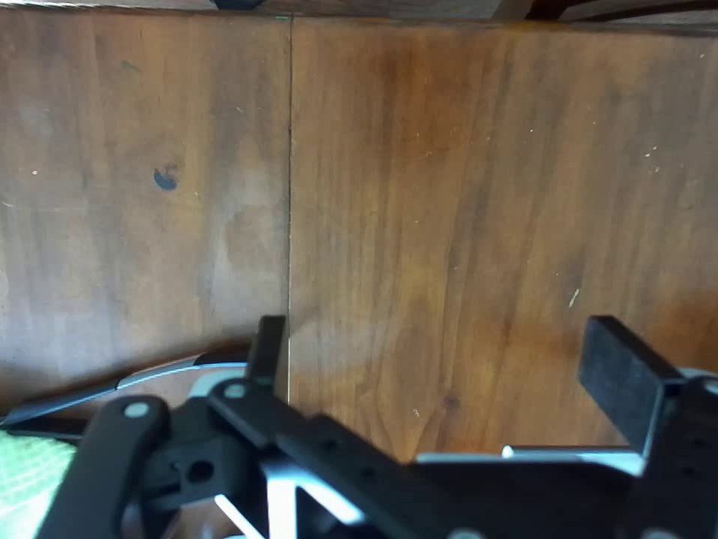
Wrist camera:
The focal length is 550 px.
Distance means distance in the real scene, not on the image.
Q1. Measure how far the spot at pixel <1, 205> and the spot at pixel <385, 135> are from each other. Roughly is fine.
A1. 33 cm

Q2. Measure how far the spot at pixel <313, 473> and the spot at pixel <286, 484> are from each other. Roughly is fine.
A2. 1 cm

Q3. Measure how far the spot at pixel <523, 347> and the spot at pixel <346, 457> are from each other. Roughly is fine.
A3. 38 cm

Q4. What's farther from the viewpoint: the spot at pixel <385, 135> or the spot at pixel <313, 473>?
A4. the spot at pixel <385, 135>

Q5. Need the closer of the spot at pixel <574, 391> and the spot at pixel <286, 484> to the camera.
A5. the spot at pixel <286, 484>

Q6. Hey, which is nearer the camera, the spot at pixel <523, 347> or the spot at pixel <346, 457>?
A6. the spot at pixel <346, 457>

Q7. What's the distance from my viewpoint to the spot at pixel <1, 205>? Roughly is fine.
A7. 45 cm

